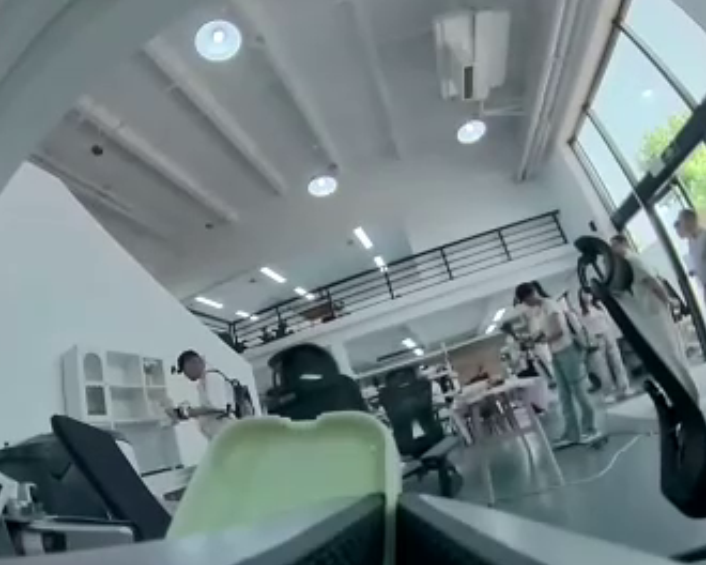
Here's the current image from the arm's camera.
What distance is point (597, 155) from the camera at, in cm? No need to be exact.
456 centimetres
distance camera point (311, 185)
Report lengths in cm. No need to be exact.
564 centimetres
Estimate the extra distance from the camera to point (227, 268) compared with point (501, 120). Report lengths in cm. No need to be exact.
116 centimetres
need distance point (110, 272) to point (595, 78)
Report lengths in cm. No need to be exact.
691 centimetres
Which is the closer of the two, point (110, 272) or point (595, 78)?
Point (110, 272)
